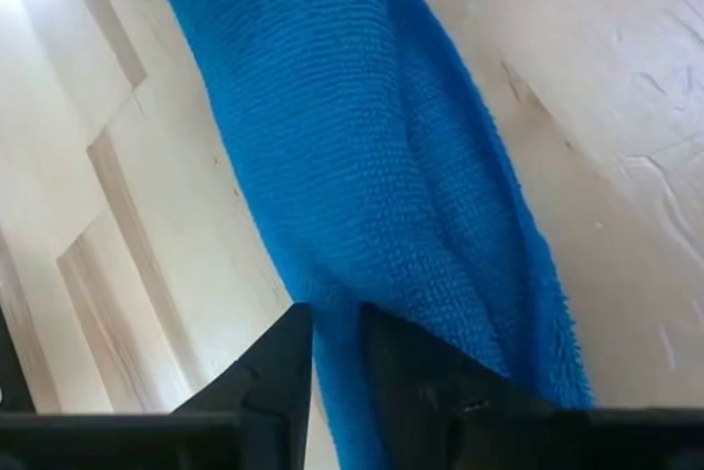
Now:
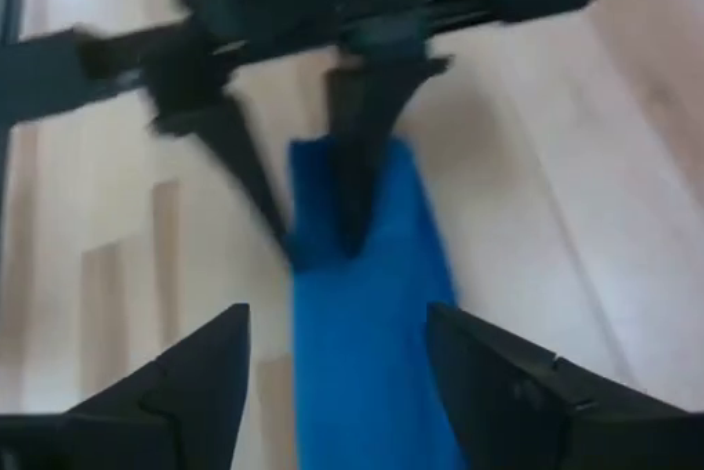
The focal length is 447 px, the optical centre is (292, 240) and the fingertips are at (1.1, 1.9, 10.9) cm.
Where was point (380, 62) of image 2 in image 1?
out of view
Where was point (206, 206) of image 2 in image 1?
[145, 147]
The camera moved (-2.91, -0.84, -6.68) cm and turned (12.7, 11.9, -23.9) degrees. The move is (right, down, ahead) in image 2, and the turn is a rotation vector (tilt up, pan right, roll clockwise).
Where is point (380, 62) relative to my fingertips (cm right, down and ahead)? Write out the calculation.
Same point in image 1: out of view, so can't triangulate
Depth by eye ≈ 15.6 cm
Right of the camera = (x - centre x) * depth / focal length = (380 - 292) * 15.6 / 447 = 3.1 cm
Down from the camera = (y - centre y) * depth / focal length = (62 - 240) * 15.6 / 447 = -6.2 cm
From the fingertips = (right, down, depth) - fingertips = (3.1, -6.2, 15.6) - (1.1, 1.9, 10.9) = (2.0, -8.1, 4.7) cm
Between the fingers? no
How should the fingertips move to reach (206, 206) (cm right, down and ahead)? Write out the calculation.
Same point in image 1: (145, 147)
Lens distortion: small
With the camera's turn undone = (145, 147) rotated by (-12.7, -11.9, 23.9) degrees = (77, 168)
Disparity in x = 77 - 206 = -129 px
Pixels from centre = 77 - 292 = -215 px
Depth = (focal length * move right - pixels from centre * move ahead) / disparity = (447 * (-2.91) - (-215) * (-6.68)) / (-129) = (-1300.77 - 1436.2) / (-129) = -2736.97 / (-129) = 21.2 cm
Right of the camera = (x - centre x) * depth / focal length = (206 - 292) * 21.2 / 447 = -4.1 cm
Down from the camera = (y - centre y) * depth / focal length = (206 - 240) * 21.2 / 447 = -1.6 cm
From the fingertips = (right, down, depth) - fingertips = (-4.1, -1.6, 21.2) - (1.1, 1.9, 10.9) = (-5.2, -3.5, 10.3) cm
Between the fingers? no
